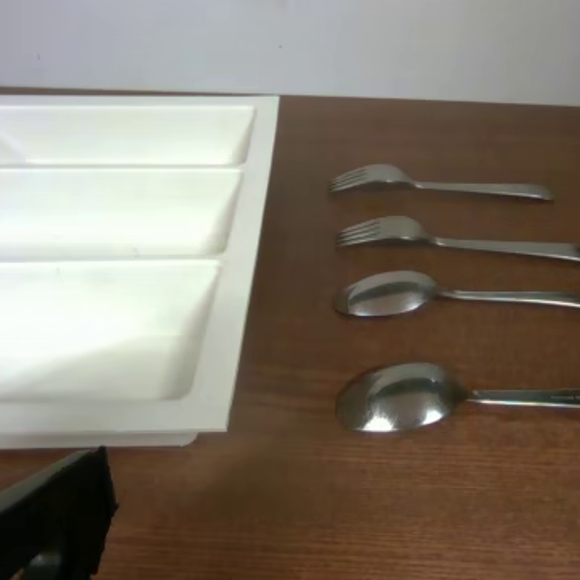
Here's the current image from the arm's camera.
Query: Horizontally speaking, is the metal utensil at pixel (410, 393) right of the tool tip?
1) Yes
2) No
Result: 1)
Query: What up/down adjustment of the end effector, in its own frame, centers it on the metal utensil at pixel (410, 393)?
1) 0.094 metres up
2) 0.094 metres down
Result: 2)
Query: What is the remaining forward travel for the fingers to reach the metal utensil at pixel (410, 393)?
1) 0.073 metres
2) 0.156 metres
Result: 2)
